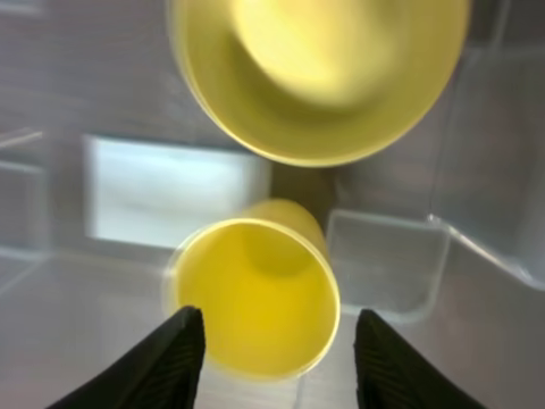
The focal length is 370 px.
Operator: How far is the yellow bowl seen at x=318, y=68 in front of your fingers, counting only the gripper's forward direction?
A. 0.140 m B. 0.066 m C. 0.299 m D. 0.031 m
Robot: A
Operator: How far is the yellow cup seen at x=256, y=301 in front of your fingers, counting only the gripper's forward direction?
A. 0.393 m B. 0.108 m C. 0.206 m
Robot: B
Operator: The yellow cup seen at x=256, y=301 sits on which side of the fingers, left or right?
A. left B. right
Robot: A
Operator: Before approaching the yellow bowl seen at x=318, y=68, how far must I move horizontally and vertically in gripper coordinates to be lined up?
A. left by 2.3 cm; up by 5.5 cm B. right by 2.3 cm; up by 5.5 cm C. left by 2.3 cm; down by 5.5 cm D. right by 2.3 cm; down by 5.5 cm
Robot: B
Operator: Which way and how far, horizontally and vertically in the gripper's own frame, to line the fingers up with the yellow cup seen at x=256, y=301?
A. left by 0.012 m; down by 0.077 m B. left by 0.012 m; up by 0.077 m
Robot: A
